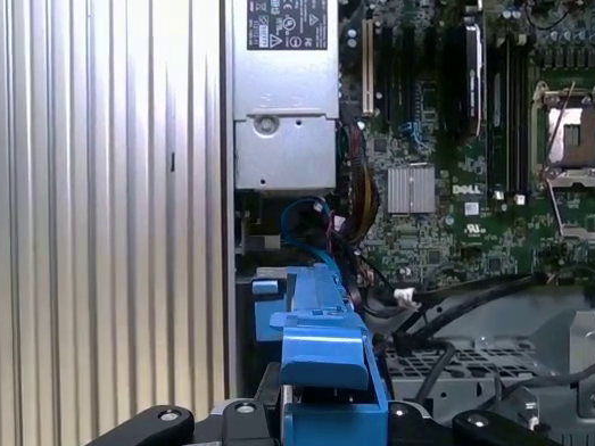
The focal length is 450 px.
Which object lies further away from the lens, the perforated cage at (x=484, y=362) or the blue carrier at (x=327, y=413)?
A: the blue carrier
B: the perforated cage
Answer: B
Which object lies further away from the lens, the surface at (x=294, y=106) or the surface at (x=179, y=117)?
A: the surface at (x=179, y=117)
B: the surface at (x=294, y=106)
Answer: A
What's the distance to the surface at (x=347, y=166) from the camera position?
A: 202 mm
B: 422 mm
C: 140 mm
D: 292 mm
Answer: B
